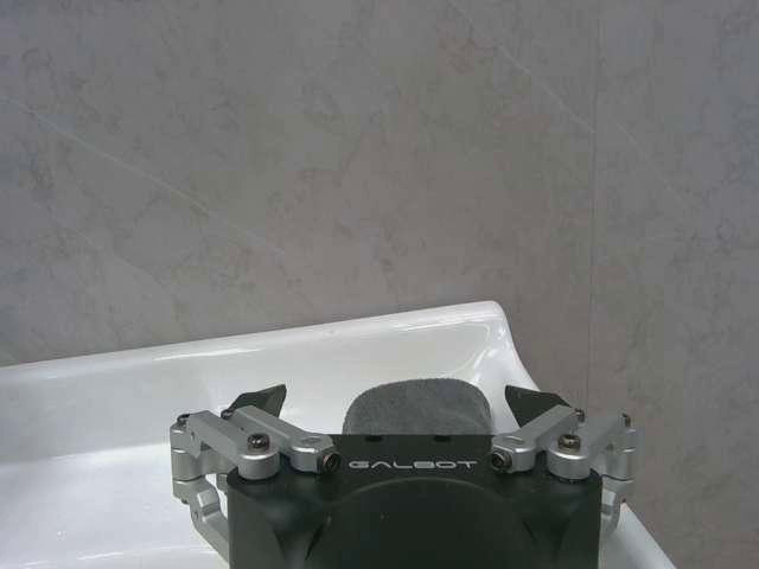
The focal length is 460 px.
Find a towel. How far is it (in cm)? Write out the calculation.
Position in the image: (418, 409)
Endpoints: (349, 407), (489, 407)
Span in the image = 489 - 349 = 140 px
Real span ≈ 8.1 cm
Depth = focal length · real span / span in the image = 460 · 8.1 / 140 = 26.6 cm
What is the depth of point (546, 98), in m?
0.309
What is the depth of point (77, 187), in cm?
30.3
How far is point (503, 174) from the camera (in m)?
0.324
